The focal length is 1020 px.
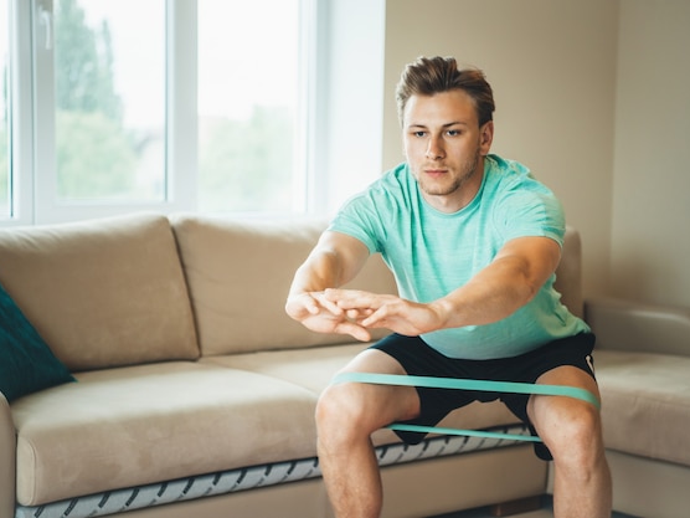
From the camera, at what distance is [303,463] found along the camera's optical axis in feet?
9.05

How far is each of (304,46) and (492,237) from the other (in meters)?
1.98

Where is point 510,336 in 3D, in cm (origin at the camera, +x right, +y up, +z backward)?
(40, -19, -249)

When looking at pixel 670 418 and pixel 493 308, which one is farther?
pixel 670 418

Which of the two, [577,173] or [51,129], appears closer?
[51,129]

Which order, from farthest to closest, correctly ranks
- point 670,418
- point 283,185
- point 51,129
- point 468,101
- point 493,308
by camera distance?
point 283,185 > point 51,129 > point 670,418 > point 468,101 > point 493,308

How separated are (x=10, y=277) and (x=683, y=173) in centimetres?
284

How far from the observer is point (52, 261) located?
299 centimetres

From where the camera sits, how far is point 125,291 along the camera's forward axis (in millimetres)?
3111

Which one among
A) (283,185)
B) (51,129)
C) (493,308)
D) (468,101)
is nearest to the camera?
(493,308)

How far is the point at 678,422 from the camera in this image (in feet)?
9.62

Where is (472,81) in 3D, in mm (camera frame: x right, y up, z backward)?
(306, 427, -2465)

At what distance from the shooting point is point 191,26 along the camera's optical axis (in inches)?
150

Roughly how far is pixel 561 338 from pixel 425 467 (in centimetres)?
70

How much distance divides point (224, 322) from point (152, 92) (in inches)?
39.3

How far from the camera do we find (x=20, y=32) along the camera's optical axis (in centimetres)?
338

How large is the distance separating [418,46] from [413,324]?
213 cm

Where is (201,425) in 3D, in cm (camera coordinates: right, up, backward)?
(-36, -42, -255)

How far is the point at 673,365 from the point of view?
3.41 metres

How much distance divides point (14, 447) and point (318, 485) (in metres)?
0.87

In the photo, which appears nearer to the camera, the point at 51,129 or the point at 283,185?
the point at 51,129

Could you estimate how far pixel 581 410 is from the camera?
2.27 m

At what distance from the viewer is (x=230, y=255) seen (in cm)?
336
